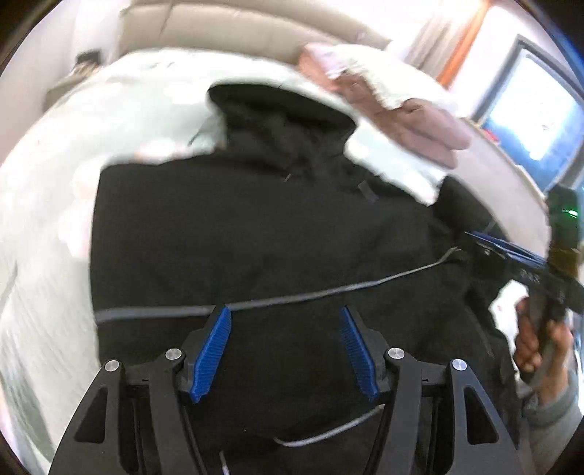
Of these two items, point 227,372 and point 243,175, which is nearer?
point 227,372

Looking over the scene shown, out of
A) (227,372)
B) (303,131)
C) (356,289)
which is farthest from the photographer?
(303,131)

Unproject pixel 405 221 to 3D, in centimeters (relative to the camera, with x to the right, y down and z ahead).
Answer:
(18.1, -3.7, 31.3)

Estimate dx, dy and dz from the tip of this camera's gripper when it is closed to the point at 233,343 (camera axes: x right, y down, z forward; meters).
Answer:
(-0.038, 0.032, 0.011)

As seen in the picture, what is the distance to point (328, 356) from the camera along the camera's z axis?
0.523ft

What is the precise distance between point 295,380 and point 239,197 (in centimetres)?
16.8

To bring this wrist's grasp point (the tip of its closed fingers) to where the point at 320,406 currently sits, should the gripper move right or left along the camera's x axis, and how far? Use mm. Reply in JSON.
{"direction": "right", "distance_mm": 23}

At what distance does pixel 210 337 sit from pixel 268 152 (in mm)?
239

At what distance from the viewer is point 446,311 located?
23.5 cm

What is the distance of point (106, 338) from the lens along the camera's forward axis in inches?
3.74

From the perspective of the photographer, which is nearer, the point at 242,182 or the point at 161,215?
the point at 161,215

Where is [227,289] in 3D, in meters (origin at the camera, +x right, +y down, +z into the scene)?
(-0.046, 0.033, 0.164)

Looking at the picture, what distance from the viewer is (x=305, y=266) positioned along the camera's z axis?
0.671ft

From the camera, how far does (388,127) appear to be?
718 millimetres

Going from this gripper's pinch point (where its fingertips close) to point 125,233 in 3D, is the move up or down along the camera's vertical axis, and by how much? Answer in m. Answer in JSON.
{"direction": "up", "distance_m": 0.044}

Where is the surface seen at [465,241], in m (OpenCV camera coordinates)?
(0.302, -0.008, 0.297)

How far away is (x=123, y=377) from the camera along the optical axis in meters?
0.055

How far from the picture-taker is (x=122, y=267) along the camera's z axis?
0.409 ft

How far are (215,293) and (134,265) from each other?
2.52 inches

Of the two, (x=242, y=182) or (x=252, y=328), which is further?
(x=242, y=182)

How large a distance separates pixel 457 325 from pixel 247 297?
0.276 meters

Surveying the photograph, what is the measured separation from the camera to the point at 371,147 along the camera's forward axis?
0.537 meters

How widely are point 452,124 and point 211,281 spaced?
1.069 meters

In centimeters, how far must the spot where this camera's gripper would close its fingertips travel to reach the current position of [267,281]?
5.5

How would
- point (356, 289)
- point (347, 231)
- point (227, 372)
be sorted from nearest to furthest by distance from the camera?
1. point (227, 372)
2. point (356, 289)
3. point (347, 231)

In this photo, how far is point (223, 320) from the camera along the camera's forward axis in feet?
0.348

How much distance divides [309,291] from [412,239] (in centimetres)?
19.7
